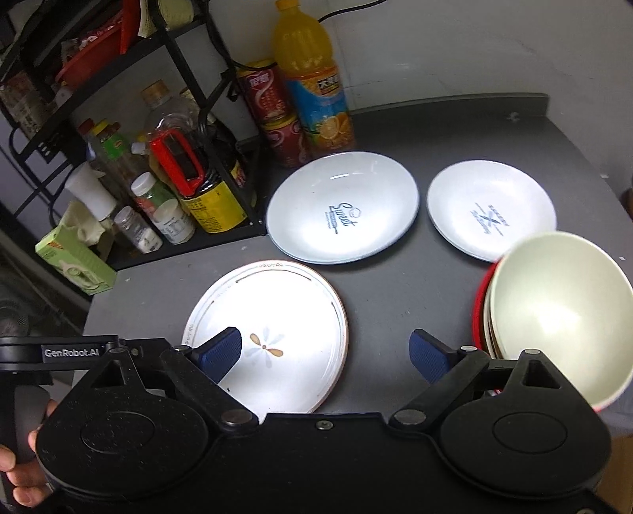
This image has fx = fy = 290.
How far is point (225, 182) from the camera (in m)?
0.33
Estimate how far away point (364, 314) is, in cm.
31.4
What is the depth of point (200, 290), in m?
0.39
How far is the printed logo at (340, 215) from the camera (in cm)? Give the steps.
Actual size ≈ 4.5 cm
Opposite edges: (327, 222), (357, 208)
Apparent size = √((357 - 327)² + (222 - 208)²) = 33 px
Depth = focal length × actual size / apparent size = 290 × 4.5 / 33 = 39.5 cm
